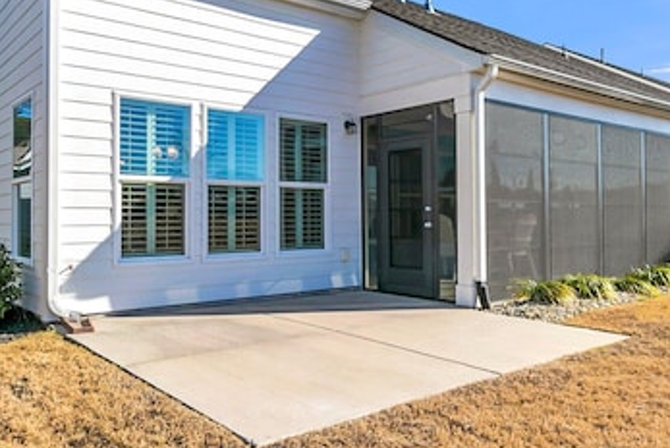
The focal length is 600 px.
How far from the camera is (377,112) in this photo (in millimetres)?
8565

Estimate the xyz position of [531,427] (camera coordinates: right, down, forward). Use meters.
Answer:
(1.10, 1.14, 3.63)

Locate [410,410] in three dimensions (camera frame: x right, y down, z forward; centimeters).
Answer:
(45, 113, 384)

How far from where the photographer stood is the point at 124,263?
21.3 ft

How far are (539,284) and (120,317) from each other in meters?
5.18

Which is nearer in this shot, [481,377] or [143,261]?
[481,377]

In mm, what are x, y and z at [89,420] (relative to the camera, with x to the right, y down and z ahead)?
(-1481, 1167, 3612)

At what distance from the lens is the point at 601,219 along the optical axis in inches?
377

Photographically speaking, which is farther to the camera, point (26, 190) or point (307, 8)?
point (307, 8)

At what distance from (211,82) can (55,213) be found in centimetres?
244

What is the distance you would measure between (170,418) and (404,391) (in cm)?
156

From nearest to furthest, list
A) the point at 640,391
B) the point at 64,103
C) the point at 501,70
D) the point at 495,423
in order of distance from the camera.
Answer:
the point at 495,423, the point at 640,391, the point at 64,103, the point at 501,70

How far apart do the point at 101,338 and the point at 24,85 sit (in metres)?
3.28

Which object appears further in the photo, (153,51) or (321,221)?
(321,221)

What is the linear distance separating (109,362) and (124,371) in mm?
319

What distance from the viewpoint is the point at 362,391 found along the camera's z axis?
419 cm

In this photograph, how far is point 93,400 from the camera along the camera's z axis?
12.9 feet

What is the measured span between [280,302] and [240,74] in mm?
2928

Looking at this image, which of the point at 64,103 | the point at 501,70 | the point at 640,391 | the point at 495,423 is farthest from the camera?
the point at 501,70

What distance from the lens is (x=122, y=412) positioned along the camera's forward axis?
3.72m

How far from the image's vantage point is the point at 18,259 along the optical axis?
698 cm

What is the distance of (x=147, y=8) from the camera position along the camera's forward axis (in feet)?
21.5

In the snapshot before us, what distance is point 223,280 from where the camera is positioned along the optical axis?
736 centimetres
